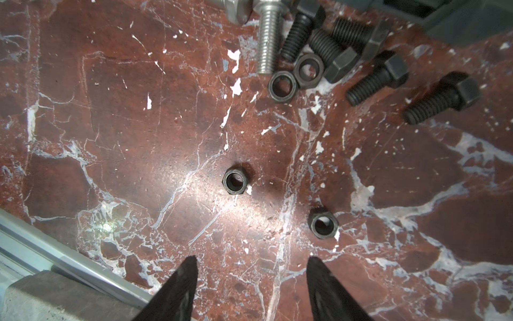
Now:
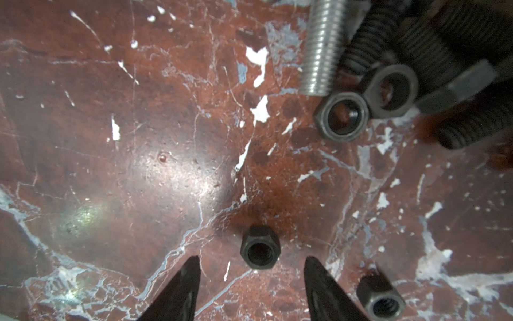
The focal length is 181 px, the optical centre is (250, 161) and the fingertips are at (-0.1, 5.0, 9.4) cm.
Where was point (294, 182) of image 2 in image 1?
[259, 135]
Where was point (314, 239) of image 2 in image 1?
[275, 177]
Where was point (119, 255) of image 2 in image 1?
[143, 192]
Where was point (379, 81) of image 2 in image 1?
[300, 63]
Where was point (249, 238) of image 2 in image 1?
[228, 171]
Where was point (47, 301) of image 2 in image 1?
[90, 230]
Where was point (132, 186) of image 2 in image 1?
[155, 140]
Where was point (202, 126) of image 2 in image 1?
[201, 98]
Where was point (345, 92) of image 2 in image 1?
[282, 71]
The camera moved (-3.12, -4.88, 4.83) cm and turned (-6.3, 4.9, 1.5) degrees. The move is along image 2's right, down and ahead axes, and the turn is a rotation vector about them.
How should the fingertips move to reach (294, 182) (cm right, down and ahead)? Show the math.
Same point in image 1: (259, 135)
Lens distortion: small
Without the rotation = (259, 135) rotated by (6.3, -4.9, -1.5) degrees = (243, 114)
Shift in y = 114 - 182 = -68 px
Pixels from centre = 114 - 161 = -47 px
Depth = (focal length * move down - pixels from centre * move ahead) / shift = (181 * (-4.88) - (-47) * 4.83) / (-68) = (-883.28 - (-227.01)) / (-68) = -656.27 / (-68) = 9.7 cm
Right of the camera = (x - centre x) * depth / focal length = (294 - 250) * 9.7 / 181 = 2.4 cm
Down from the camera = (y - centre y) * depth / focal length = (182 - 161) * 9.7 / 181 = 1.1 cm
From the fingertips = (right, down, depth) - fingertips = (2.4, 1.1, 9.7) - (-0.1, 5.0, 9.4) = (2.5, -3.9, 0.3) cm
Would the fingertips close on that exact spot? no
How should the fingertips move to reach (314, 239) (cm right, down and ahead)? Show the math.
Same point in image 1: (275, 177)
Lens distortion: small
Without the rotation = (275, 177) rotated by (6.3, -4.9, -1.5) degrees = (259, 157)
Shift in y = 157 - 239 = -82 px
Pixels from centre = 157 - 161 = -4 px
Depth = (focal length * move down - pixels from centre * move ahead) / shift = (181 * (-4.88) - (-4) * 4.83) / (-82) = (-883.28 - (-19.32)) / (-82) = -863.96 / (-82) = 10.5 cm
Right of the camera ≈ 3.8 cm
Down from the camera ≈ 4.2 cm
From the fingertips = (right, down, depth) - fingertips = (3.8, 4.2, 10.5) - (-0.1, 5.0, 9.4) = (3.9, -0.8, 1.1) cm
Would the fingertips close on that exact spot? maybe
